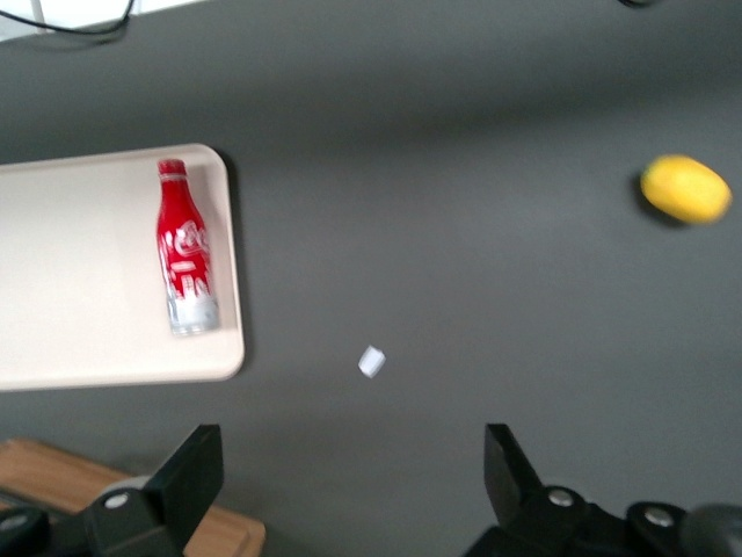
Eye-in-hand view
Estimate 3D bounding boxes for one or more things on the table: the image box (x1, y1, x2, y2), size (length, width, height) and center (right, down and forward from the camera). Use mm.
1. yellow lemon: [641, 154, 732, 224], [81, 53, 44], [315, -88, 451] mm

